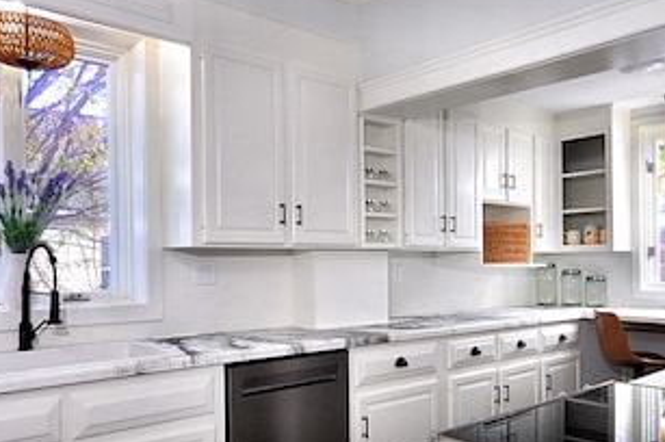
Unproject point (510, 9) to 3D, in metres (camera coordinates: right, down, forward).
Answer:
(0.76, -0.89, 2.65)

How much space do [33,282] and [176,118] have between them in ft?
2.98

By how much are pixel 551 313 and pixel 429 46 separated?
2033 millimetres

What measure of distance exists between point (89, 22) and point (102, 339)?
127 centimetres

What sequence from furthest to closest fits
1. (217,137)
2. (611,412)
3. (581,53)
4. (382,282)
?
1. (382,282)
2. (217,137)
3. (581,53)
4. (611,412)

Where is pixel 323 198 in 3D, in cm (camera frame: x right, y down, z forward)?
(-3, -11, 314)

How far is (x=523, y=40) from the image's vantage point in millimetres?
2570

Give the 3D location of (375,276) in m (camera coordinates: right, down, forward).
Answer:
(0.25, 0.31, 3.39)

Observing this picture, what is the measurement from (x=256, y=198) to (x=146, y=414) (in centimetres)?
111

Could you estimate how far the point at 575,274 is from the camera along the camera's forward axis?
15.9 feet

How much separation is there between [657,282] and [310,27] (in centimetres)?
311

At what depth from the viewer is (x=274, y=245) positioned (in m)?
2.96

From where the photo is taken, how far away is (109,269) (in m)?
2.82

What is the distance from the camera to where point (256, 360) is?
2442 millimetres

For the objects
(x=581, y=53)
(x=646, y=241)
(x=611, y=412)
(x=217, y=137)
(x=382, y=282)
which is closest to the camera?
(x=611, y=412)

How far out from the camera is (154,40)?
9.34 feet

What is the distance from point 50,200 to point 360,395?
1.52m

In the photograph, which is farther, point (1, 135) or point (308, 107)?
point (308, 107)

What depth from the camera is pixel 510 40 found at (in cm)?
262

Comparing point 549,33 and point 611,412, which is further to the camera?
point 549,33

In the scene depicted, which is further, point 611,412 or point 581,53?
point 581,53

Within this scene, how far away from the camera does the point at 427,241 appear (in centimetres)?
368

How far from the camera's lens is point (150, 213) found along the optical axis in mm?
2844
